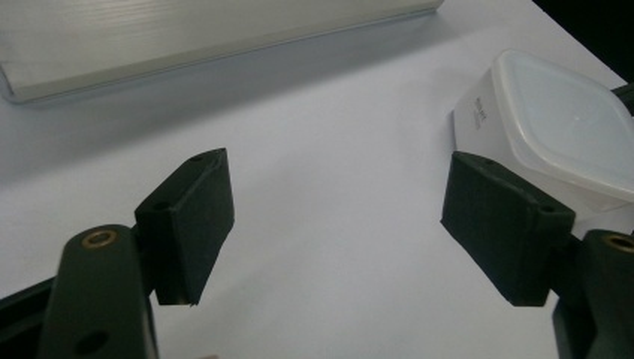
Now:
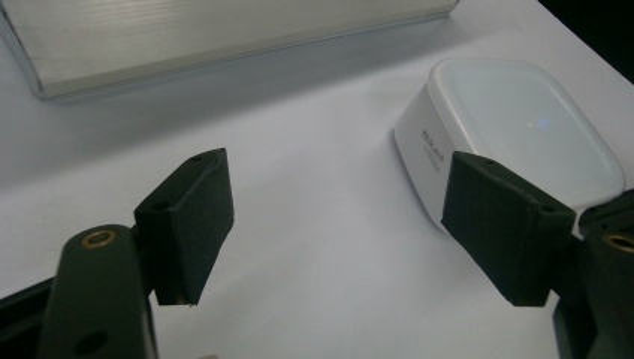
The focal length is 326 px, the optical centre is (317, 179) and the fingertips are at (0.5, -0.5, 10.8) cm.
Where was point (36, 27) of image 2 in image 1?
[7, 30]
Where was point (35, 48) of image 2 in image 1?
[5, 52]
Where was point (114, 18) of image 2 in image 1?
[90, 20]
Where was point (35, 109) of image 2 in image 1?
[8, 114]
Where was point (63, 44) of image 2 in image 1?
[35, 46]
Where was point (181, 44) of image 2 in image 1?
[163, 44]
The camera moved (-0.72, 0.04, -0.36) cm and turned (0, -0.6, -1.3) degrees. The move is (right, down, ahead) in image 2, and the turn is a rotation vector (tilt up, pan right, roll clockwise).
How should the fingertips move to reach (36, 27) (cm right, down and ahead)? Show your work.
Same point in image 1: (7, 30)
Lens distortion: small
With the camera's turn undone = (7, 30) rotated by (0, 0.6, 1.3) degrees = (17, 25)
Disparity in x = 17 − 36 = -19 px
Pixels from centre = 17 − 317 = -300 px
Depth = (focal length × move right − pixels from centre × move ahead) / disparity = (326 × (-0.72) − (-300) × (-0.36)) / (-19) = (-234.72 − 108) / (-19) = -342.72 / (-19) = 18.0 cm
Right of the camera = (x − centre x) × depth / focal length = (36 − 317) × 18.0 / 326 = -15.5 cm
Down from the camera = (y − centre y) × depth / focal length = (27 − 179) × 18.0 / 326 = -8.4 cm
Offset = (right, down, depth) − fingertips = (-15.5, -8.4, 18.0) − (0.5, -0.5, 10.8) = (-16.0, -7.9, 7.2) cm
Is that point where the fingertips would close? no
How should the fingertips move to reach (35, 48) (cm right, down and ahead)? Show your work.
Same point in image 1: (5, 52)
Lens distortion: small, but the point shifts too little to triangulate reliably
Depth by eye ≈ 17.9 cm
Right of the camera ≈ -15.7 cm
Down from the camera ≈ -7.3 cm
Offset = (right, down, depth) − fingertips = (-15.7, -7.3, 17.9) − (0.5, -0.5, 10.8) = (-16.2, -6.8, 7.1) cm
Is that point where the fingertips would close? no
